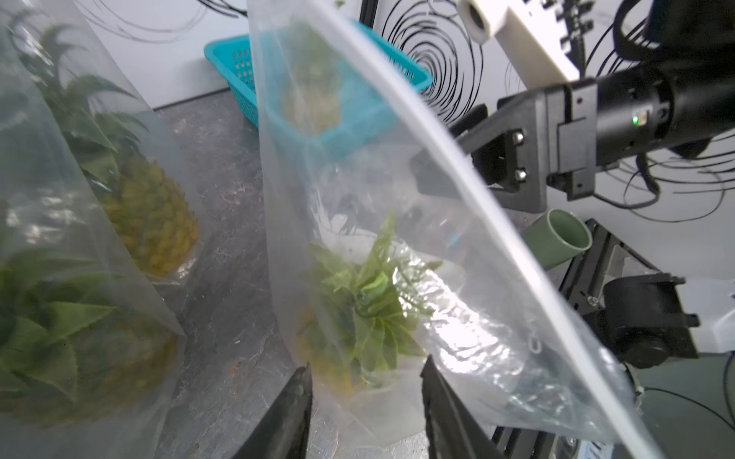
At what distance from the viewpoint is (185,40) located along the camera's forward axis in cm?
45.9

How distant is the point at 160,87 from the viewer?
475mm

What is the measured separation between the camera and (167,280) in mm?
276

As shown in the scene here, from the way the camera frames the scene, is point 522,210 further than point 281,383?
No

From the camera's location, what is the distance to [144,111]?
0.231 meters

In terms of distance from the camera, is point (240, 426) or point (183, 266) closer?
point (240, 426)

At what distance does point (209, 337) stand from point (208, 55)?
1.284ft

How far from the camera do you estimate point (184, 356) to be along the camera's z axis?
288 mm

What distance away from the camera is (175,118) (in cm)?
45.9

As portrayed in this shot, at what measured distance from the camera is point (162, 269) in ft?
0.897

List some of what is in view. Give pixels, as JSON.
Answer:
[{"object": "bag", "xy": [397, 222]}]

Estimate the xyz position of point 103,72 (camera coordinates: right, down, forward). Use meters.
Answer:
(-0.205, -0.117, 0.200)

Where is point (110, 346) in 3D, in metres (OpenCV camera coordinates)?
(-0.174, 0.073, 0.175)

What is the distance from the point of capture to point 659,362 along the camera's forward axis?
12.00 inches

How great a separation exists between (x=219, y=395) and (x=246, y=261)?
5.95 inches

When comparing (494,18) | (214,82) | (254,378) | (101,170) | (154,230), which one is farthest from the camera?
(214,82)

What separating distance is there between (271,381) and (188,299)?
0.461 feet

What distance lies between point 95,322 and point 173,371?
12.5 cm
